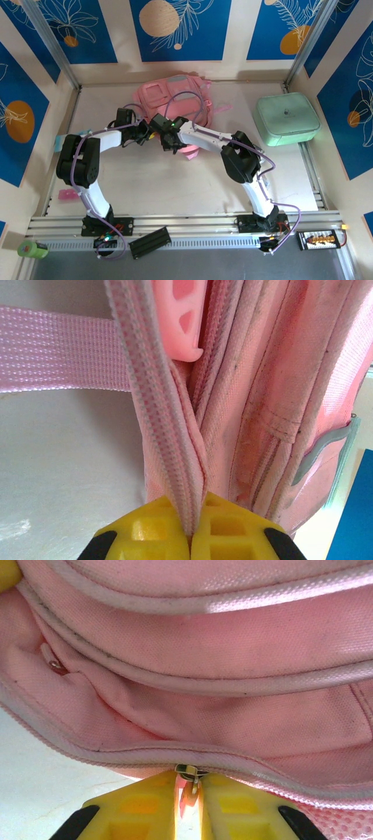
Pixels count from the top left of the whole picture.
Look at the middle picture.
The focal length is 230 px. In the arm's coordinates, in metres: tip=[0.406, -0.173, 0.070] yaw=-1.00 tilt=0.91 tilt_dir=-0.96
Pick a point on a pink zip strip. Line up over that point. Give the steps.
Pink zip strip: at (158, 408)
Where the gripper would land: (119, 464)
Error right in the image ≈ -0.010 m (as if seen from straight overhead; perspective puts the point's pixel right of the landing spot)
Error up in the image ≈ 0.045 m
Image right, in the arm's axes = (cos(yaw), sin(yaw)) = (cos(-1.00), sin(-1.00)) = (0.540, -0.841)
Image up, in the arm's axes = (-sin(yaw), cos(yaw)) = (0.841, 0.540)
Move = error right * image right + error up * image up = -0.010 * (0.540, -0.841) + 0.045 * (0.841, 0.540) = (0.032, 0.033) m
Goal = tip + move = (0.406, -0.173) + (0.032, 0.033) = (0.438, -0.140) m
Length of the move = sqrt(0.032^2 + 0.033^2) = 0.046 m
Lined up before the move (within 0.02 m)? 0.046 >= 0.02, so no
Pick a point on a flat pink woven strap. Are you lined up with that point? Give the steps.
Flat pink woven strap: at (58, 350)
Where the gripper would land: (119, 464)
Error right in the image ≈ -0.017 m
Error up in the image ≈ 0.060 m
Image right, in the arm's axes = (cos(yaw), sin(yaw)) = (cos(-1.00), sin(-1.00)) = (0.540, -0.841)
Image up, in the arm's axes = (-sin(yaw), cos(yaw)) = (0.841, 0.540)
Move = error right * image right + error up * image up = -0.017 * (0.540, -0.841) + 0.060 * (0.841, 0.540) = (0.041, 0.047) m
Goal = tip + move = (0.406, -0.173) + (0.041, 0.047) = (0.447, -0.126) m
Length of the move = sqrt(0.041^2 + 0.047^2) = 0.062 m
Lined up (within 0.02 m)? 0.062 >= 0.02, so no
